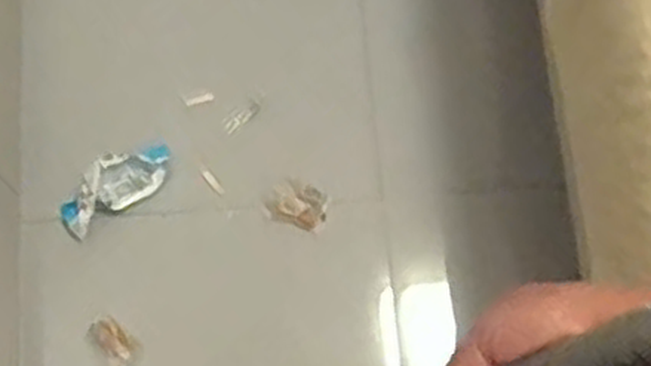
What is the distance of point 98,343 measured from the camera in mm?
1287

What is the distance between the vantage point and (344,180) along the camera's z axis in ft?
4.58

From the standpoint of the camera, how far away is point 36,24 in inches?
57.89

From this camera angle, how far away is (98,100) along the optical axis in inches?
56.55

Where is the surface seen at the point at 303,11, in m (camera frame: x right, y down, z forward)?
(-0.037, -0.275, 1.455)

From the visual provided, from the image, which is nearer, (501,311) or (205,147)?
(501,311)

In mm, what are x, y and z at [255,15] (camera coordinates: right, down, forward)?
(-116, -276, 1496)

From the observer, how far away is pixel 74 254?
4.351 feet

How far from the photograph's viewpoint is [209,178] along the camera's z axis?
53.76 inches

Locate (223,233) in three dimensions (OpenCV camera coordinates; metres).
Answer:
(-0.156, 0.077, 1.368)

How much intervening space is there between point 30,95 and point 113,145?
0.16m

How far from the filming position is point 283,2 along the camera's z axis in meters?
1.49

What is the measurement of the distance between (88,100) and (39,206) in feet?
0.64

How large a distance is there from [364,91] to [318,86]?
7.7 cm

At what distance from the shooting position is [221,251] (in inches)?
53.82

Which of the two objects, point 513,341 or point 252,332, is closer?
point 513,341

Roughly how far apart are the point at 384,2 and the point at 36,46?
0.57 metres

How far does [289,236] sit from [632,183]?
578 millimetres

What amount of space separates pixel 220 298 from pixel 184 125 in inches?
10.77

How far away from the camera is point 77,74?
1.45m
